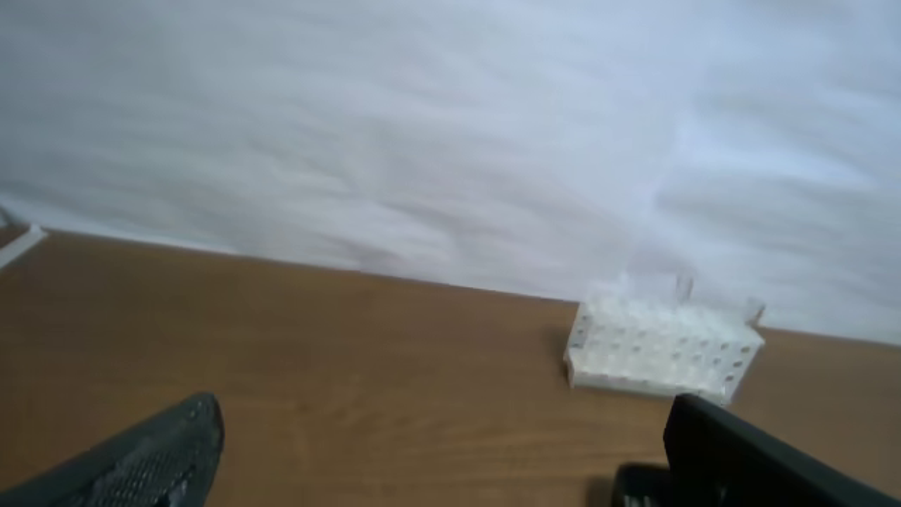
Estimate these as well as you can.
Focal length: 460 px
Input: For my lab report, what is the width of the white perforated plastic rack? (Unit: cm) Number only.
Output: 10.3
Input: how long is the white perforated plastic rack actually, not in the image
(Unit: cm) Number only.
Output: 18.6
